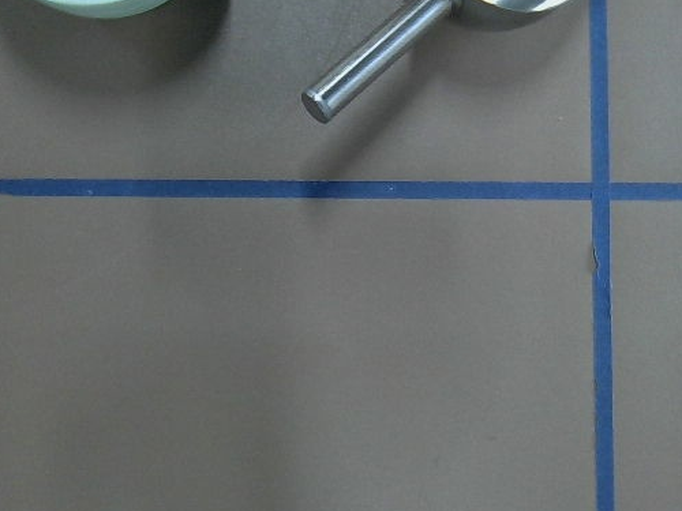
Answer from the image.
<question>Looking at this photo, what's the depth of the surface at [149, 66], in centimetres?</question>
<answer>The camera is 35.9 cm from the surface at [149, 66].</answer>
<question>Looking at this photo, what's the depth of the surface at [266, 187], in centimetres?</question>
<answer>The surface at [266, 187] sits about 35.6 cm away.</answer>
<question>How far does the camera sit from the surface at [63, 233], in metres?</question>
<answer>0.349 m, roughly.</answer>
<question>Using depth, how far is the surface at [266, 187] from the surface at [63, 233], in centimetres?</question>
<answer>That's roughly 11.7 cm.</answer>
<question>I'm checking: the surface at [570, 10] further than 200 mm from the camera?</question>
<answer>Yes.</answer>
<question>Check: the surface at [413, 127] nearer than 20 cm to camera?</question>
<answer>No.</answer>
